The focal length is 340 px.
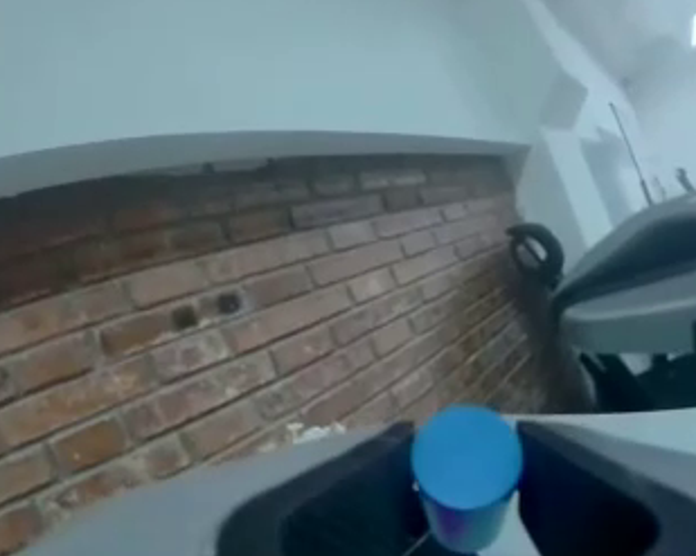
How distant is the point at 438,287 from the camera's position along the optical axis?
2.633 ft

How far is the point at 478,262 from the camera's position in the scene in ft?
2.97

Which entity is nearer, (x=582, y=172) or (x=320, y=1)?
(x=320, y=1)

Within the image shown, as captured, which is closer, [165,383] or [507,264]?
[165,383]

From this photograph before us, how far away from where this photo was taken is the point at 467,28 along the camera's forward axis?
96.6 cm

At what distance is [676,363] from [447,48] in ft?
4.26

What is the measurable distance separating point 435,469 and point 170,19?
0.66 m

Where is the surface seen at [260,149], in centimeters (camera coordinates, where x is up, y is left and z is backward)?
(21.0, 15.3, -56.0)

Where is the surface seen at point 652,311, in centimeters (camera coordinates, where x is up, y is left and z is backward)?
(-1.5, -11.2, -9.4)

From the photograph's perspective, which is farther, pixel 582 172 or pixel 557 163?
pixel 582 172

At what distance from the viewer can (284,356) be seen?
1.917 feet

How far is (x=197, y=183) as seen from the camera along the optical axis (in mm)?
571

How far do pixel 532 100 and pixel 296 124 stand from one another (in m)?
0.90

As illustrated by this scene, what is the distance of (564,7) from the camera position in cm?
210.7

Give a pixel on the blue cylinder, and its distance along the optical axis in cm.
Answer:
[465, 476], 9.3 cm

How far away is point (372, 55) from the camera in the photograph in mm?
661

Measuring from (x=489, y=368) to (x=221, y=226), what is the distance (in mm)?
708

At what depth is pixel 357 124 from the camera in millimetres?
597
